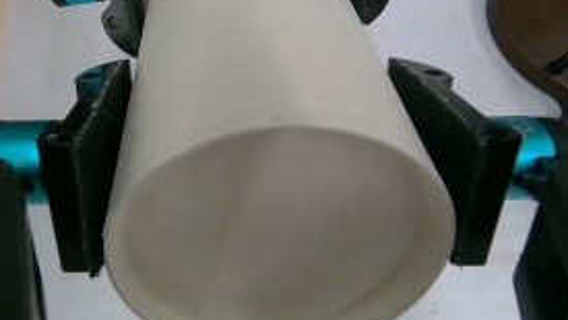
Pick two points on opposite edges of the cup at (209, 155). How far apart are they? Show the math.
True size: about 5.4 cm
Endpoints: (109, 204), (385, 72)
Size in the image = sqrt((385 - 109)^2 + (204 - 72)^2) = 306 px
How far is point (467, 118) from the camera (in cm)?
7.8
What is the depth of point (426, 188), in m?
0.07
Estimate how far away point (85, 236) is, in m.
0.08
